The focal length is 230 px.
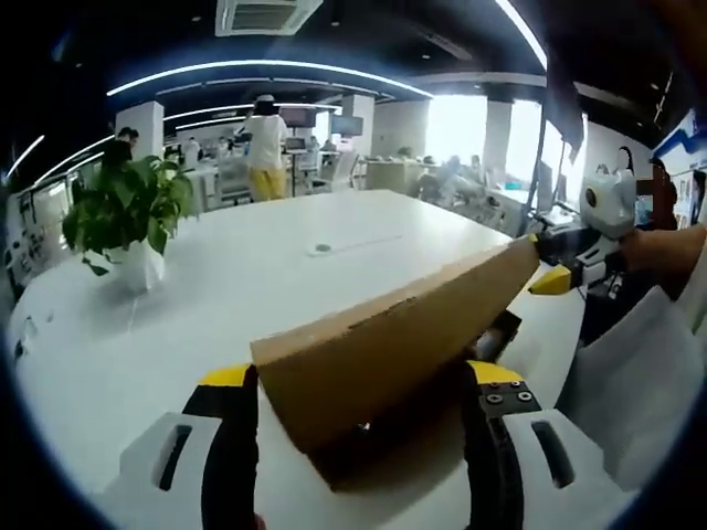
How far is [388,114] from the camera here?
5.57m

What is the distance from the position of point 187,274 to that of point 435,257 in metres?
0.63

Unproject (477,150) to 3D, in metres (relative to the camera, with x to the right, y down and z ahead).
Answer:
(2.475, -2.409, 4.133)

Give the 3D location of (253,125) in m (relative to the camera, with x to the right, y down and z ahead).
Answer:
(-1.216, -1.546, 2.074)

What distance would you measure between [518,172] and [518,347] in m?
4.74

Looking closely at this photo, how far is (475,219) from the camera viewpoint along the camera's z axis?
141.70 inches

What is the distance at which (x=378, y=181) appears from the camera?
14.286 feet

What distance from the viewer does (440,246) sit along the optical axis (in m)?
0.66

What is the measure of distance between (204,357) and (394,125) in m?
6.63

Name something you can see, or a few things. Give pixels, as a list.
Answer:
- raised lid (387, 341)
- potted plant (122, 210)

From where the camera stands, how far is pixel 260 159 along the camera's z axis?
7.564 feet

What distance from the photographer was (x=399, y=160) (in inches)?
159.73

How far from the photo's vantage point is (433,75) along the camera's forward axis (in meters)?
3.50

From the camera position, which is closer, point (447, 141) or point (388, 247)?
point (388, 247)

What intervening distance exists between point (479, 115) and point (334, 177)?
3.90 meters

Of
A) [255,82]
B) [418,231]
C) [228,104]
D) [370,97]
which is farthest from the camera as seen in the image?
[370,97]

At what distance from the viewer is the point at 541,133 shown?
724mm

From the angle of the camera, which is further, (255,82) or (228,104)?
(228,104)
